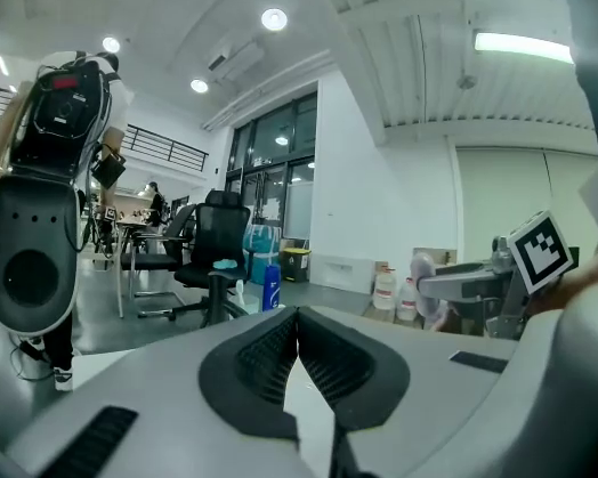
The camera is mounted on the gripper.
how far away is the surface at (177, 144) from the camera in this shot
[A] 7.83 meters [B] 4.22 meters [C] 14.51 meters [D] 2.28 meters
[B]
What depth does the camera see the surface at (277, 135) at?
[A] 4.08 meters [B] 2.73 meters [C] 1.22 meters [D] 1.83 meters
[A]
Can you tell if the surface at (139, 180) is more than 9 meters away from the camera?
[A] No [B] Yes
[A]
Looking at this photo, is the surface at (431, 170) or the surface at (330, 129) farther from where the picture was taken?
[A] the surface at (330, 129) [B] the surface at (431, 170)
[A]
What's the range from the camera to the surface at (336, 205)?
[A] 1.32 meters [B] 6.04 meters [C] 2.82 meters [D] 0.62 meters
[C]
Is the surface at (434, 286) more than 0.3 meters from where the picture was taken?
[A] Yes [B] No
[B]
